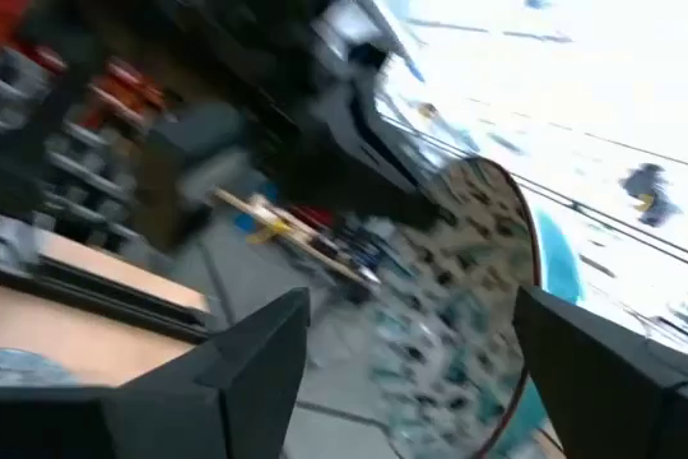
**For a straight-on approach to the patterned bowl at column 449, row 375, what lateral and vertical repositioning does the gripper need first?
[a] right: 23 mm and down: 62 mm
[b] right: 23 mm and up: 62 mm
[c] left: 23 mm and down: 62 mm
[d] left: 23 mm and up: 62 mm**
a

**how far ahead of the gripper tips is the patterned bowl at column 449, row 375 along its axis
[a] 46 mm
[b] 28 mm**
a

